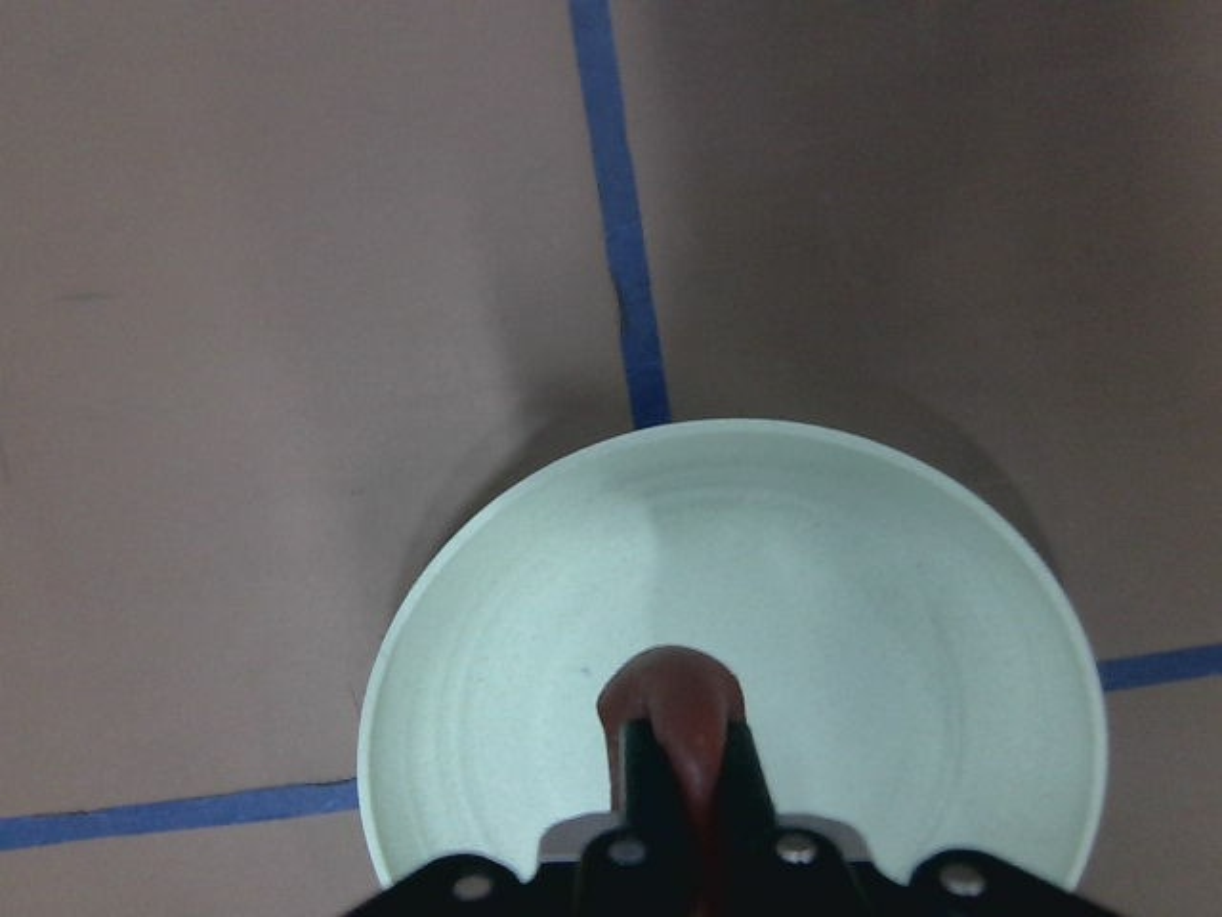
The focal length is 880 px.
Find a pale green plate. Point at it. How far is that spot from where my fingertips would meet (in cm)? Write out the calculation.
Where the fingertips would meet: at (684, 778), depth: about 16.0 cm
Pale green plate: at (905, 648), depth: about 25.1 cm
Ahead = object depth - fingertip depth = 25.1 - 16.0 = 9.1 cm
Right of the fingertips: about 7.0 cm
Down from the fingertips: about -0.4 cm
Straight-line distance = sqrt(ahead^2 + right^2 + down^2) = sqrt(9.1^2 + 7.0^2 + (-0.4)^2) = 11.5 cm
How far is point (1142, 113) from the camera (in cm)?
22.3
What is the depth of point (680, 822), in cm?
12.5
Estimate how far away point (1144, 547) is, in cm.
24.8
